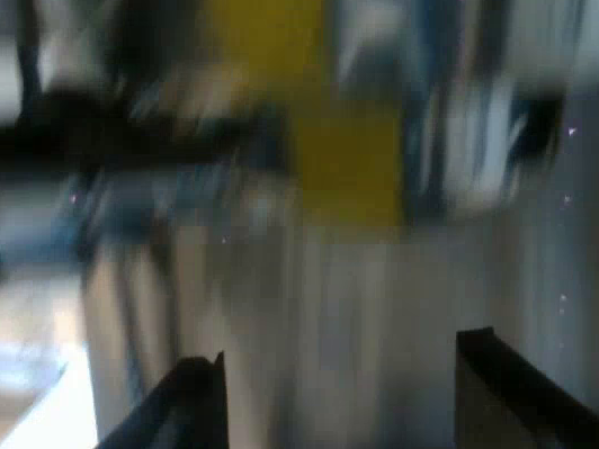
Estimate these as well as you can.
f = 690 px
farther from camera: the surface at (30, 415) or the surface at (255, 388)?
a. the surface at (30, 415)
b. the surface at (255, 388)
a
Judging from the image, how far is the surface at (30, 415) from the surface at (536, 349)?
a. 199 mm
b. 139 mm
a
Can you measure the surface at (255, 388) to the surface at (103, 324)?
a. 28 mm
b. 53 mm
b
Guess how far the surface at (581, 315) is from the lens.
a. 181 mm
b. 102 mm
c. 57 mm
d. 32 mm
a
